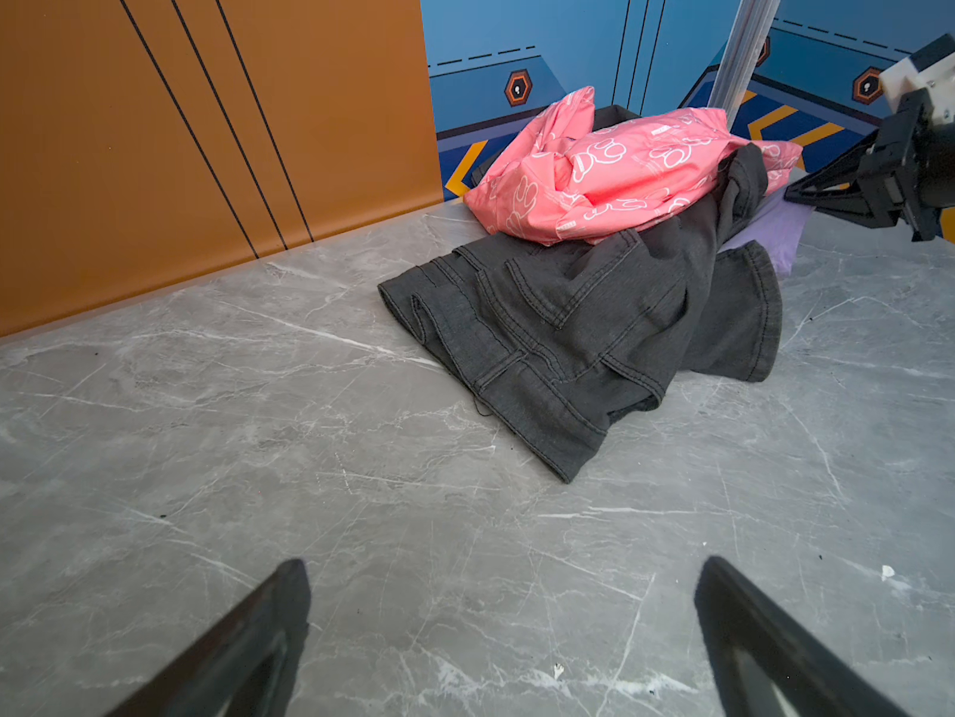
From the fingertips, how would one move along the gripper's axes to arrive at the pink garment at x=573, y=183?

Right 7.5 cm / up 4.7 cm / forward 39.9 cm

